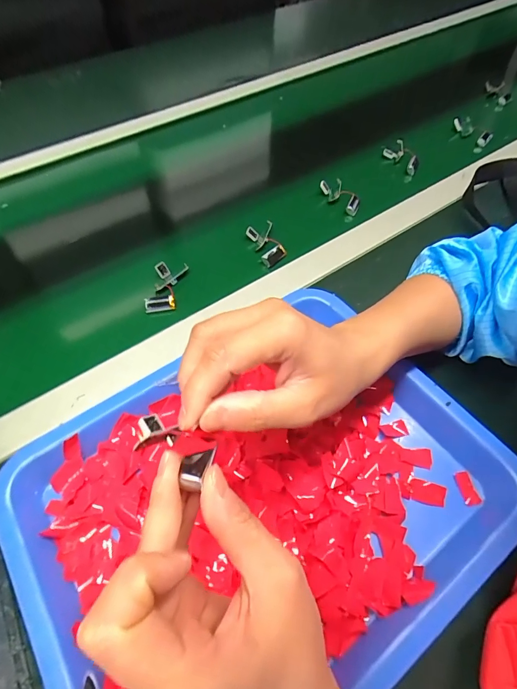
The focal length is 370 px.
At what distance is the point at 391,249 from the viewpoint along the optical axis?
1.500 feet

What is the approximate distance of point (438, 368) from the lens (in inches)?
14.01

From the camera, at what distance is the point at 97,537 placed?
0.907 ft

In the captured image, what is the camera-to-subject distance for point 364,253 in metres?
0.448

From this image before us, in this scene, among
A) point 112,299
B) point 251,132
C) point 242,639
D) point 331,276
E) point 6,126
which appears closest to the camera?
point 242,639

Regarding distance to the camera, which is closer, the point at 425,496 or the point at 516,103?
the point at 425,496

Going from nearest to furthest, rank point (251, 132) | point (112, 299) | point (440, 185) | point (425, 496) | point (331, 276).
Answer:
point (425, 496) < point (331, 276) < point (440, 185) < point (251, 132) < point (112, 299)

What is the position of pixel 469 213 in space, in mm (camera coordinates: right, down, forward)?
(279, -174, 496)

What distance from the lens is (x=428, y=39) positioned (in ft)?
2.890

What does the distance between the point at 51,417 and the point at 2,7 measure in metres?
0.888

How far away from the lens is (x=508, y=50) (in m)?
1.136

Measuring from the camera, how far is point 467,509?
285 mm

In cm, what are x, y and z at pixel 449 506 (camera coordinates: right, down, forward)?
(14.6, 12.5, 28.7)

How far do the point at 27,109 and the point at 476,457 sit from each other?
0.982 metres

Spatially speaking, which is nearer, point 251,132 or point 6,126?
point 6,126

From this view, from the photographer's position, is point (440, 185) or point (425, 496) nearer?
point (425, 496)

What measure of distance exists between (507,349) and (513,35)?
1.312 meters

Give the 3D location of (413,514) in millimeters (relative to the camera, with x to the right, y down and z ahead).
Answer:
(117, 129, 283)

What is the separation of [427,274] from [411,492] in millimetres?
178

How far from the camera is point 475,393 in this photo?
343 mm

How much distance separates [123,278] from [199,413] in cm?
123.8

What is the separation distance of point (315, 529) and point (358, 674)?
8.2cm

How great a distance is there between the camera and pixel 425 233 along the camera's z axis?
0.475 m
